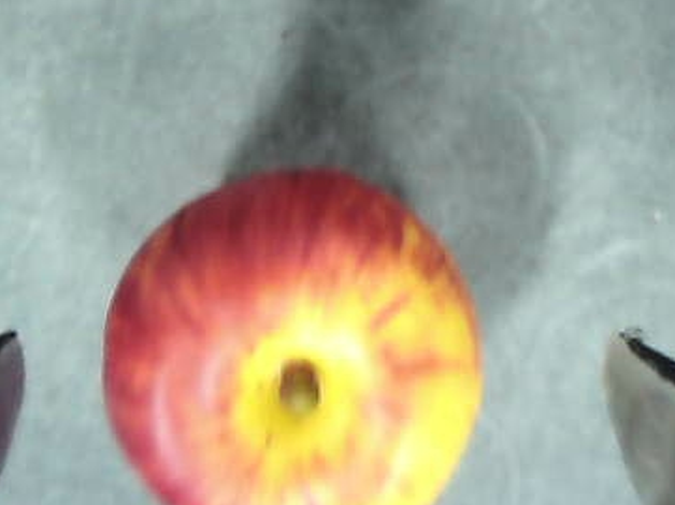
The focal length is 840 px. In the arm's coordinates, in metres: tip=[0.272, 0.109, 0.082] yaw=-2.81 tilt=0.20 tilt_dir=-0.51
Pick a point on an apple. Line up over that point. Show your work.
Apple: pixel (294, 360)
Where the gripper would land: (333, 326)
Error right in the image ≈ -0.007 m
Error up in the image ≈ -0.008 m
Image right, in the arm's axes = (cos(yaw), sin(yaw)) = (cos(-2.81), sin(-2.81)) = (-0.946, -0.326)
Image up, in the arm's axes = (-sin(yaw), cos(yaw)) = (0.326, -0.946)
Move = error right * image right + error up * image up = -0.007 * (-0.946, -0.326) + (-0.008) * (0.326, -0.946) = (0.004, 0.010) m
Target = tip + move = (0.272, 0.109) + (0.004, 0.010) = (0.276, 0.119) m
Distance to move = sqrt(0.004^2 + 0.010^2) = 0.011 m
Lined up before moving (within 0.02 m)? 0.011 < 0.02, so yes
